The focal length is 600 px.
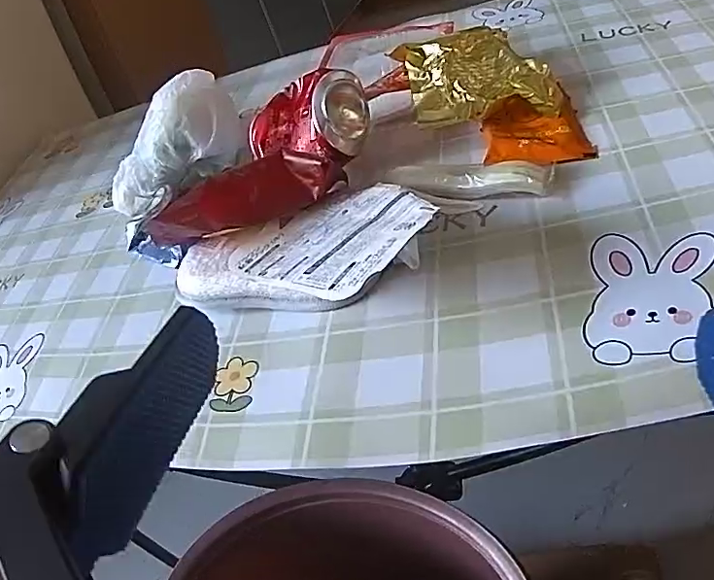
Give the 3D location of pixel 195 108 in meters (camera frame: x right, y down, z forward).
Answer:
(-0.152, -0.159, 0.520)

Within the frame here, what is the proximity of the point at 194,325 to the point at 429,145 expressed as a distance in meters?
0.391

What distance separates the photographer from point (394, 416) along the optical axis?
0.996 ft

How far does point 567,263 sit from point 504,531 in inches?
20.37

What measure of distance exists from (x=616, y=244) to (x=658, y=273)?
3.5 cm

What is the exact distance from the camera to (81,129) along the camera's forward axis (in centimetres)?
83.9

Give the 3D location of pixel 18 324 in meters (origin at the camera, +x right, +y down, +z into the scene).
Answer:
(-0.314, 0.050, 0.495)

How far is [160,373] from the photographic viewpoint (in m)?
0.099

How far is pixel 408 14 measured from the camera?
2.035m

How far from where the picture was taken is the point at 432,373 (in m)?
0.313

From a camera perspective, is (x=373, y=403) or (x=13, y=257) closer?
(x=373, y=403)

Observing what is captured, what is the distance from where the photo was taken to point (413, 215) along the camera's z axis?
1.009ft

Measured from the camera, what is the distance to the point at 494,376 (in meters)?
0.298

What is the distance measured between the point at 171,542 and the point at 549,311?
795mm

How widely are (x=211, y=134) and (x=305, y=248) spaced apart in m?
0.219

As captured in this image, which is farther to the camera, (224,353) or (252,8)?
(252,8)

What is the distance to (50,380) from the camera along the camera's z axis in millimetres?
421

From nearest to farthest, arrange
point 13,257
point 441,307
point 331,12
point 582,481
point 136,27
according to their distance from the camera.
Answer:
point 441,307 → point 13,257 → point 582,481 → point 136,27 → point 331,12

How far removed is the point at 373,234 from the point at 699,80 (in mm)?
311

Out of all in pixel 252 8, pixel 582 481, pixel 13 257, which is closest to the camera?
pixel 13 257

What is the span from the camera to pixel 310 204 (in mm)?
403

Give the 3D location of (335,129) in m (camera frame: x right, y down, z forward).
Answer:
(-0.017, -0.117, 0.431)

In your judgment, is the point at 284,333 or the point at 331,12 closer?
the point at 284,333
